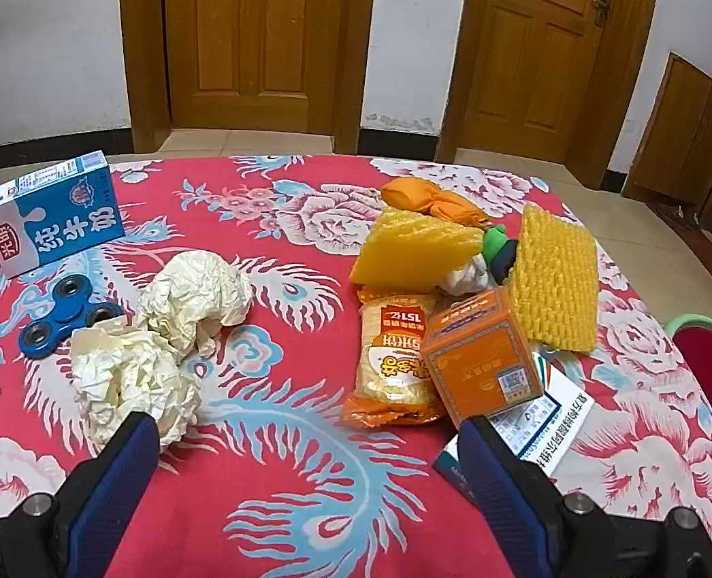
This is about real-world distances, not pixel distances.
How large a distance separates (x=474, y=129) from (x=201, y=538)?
2.123m

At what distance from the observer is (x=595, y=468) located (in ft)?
0.622

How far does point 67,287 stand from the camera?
23.6 cm

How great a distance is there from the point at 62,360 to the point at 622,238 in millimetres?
1989

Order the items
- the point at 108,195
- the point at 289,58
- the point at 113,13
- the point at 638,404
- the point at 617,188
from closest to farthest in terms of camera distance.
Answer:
the point at 638,404 < the point at 108,195 < the point at 113,13 < the point at 289,58 < the point at 617,188

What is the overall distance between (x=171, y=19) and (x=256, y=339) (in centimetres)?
189.9

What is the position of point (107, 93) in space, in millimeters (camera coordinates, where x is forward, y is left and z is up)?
(1412, 1028, 853)

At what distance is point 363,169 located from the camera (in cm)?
41.2

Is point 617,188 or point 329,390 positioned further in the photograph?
point 617,188

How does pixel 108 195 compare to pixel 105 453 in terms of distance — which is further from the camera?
pixel 108 195

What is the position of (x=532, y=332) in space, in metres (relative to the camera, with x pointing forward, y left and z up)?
(0.220, -0.100, -0.024)

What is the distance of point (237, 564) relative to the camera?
0.460 feet

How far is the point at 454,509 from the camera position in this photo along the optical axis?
17.1 cm

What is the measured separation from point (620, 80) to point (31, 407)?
233.9cm

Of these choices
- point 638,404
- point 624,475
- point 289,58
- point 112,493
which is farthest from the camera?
point 289,58

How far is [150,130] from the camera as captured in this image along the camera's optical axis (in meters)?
1.600

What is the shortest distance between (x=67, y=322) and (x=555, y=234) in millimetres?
297

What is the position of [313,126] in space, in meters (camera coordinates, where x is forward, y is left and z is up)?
(1.852, 0.186, 0.761)

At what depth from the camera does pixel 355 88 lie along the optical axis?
1562 mm

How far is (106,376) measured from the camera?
14.5 centimetres

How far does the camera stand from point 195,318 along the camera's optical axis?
0.203 meters

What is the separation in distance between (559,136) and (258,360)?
91.48 inches

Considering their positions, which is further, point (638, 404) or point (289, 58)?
point (289, 58)
